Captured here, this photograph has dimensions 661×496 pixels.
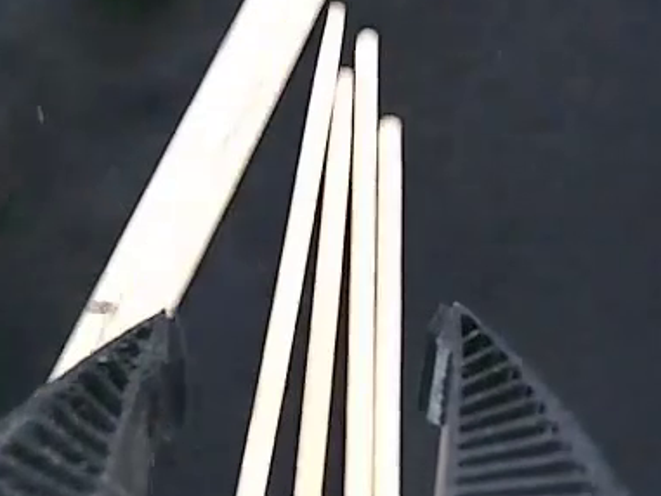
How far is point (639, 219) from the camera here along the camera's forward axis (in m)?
0.19

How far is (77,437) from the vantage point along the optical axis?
0.10 meters

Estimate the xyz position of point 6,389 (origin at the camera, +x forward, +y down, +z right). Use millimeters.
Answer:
(169, 31, -72)

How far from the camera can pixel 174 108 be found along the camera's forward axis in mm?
192

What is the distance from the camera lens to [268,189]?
187 mm

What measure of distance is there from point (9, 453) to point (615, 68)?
0.555ft

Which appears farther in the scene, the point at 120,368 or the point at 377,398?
the point at 377,398

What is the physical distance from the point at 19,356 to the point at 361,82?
0.344 feet

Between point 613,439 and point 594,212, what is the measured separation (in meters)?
0.05

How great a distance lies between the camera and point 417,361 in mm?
178

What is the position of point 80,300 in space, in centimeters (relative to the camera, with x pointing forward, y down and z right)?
(17.6, 1.2, -5.7)

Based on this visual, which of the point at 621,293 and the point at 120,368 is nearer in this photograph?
the point at 120,368

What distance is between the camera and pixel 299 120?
0.19m

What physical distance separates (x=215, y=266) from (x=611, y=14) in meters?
0.12

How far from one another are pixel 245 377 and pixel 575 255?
0.263 feet

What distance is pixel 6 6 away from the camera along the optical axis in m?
0.20

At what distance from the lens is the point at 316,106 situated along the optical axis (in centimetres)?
19.5

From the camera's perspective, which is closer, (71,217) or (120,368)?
(120,368)

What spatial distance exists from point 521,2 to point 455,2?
0.055 feet

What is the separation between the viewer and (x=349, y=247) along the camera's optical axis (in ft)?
0.61

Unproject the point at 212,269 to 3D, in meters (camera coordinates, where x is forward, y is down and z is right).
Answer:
(0.180, 0.005, -0.027)
